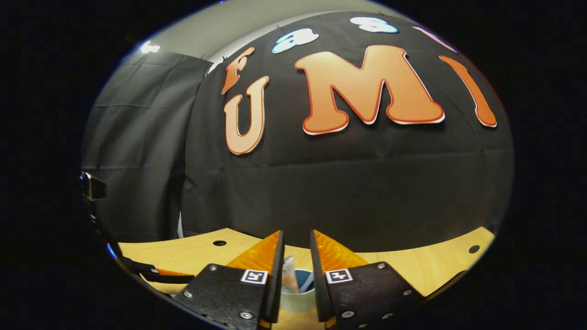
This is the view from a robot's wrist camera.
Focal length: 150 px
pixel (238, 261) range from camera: 76 millimetres
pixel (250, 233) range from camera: 516 millimetres
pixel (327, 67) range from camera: 296 millimetres
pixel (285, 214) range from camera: 414 millimetres
